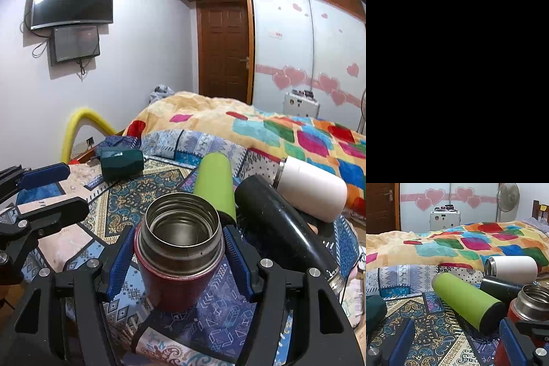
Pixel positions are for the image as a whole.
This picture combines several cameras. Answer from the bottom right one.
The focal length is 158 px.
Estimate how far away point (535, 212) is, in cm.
155.7
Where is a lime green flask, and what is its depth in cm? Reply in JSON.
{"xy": [467, 301], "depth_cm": 27.3}
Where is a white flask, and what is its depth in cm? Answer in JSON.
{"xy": [511, 266], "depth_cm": 38.2}
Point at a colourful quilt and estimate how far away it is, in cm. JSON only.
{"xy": [457, 242], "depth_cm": 83.3}
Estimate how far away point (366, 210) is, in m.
2.142
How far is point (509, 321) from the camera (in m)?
0.106
